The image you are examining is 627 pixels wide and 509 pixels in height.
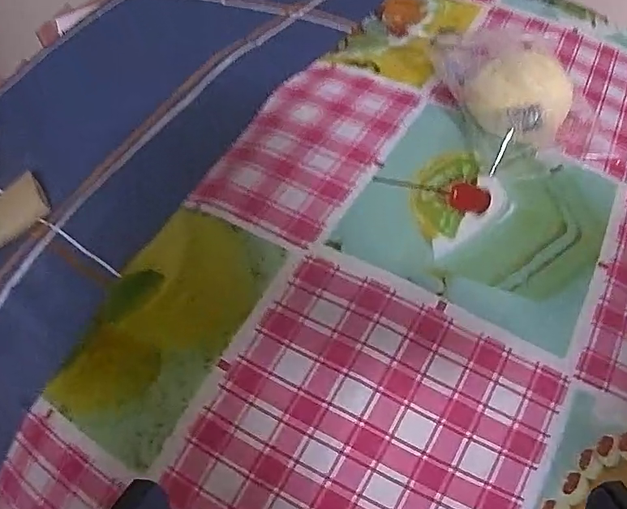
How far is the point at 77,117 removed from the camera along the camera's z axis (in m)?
0.302

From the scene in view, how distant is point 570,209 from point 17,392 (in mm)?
278

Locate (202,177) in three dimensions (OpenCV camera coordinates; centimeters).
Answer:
(-5.7, -4.1, 25.2)

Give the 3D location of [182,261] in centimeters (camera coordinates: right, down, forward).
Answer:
(-6.0, 0.2, 22.4)

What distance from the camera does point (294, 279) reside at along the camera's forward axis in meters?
0.213

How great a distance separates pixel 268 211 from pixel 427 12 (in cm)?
20.8

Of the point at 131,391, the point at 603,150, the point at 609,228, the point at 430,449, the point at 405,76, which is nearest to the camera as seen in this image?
the point at 430,449

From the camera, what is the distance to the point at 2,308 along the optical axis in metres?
0.223

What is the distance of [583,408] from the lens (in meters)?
0.169

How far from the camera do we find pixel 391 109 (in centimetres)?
26.8

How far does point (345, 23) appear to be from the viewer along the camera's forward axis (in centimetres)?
32.8

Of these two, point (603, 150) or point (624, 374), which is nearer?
point (624, 374)

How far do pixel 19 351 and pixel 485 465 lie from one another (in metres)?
0.214

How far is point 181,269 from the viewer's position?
0.726ft

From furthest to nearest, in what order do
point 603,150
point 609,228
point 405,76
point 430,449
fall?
point 405,76, point 603,150, point 609,228, point 430,449

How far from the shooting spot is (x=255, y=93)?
0.288m

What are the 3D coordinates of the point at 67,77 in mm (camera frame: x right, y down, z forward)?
(-191, -143, 337)

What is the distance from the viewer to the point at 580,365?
178 mm

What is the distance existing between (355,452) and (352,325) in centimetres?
5.2

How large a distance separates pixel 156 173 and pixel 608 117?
0.261 metres

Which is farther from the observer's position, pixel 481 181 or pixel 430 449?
pixel 481 181

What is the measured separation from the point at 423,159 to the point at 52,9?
83.1 centimetres

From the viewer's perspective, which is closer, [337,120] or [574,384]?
[574,384]
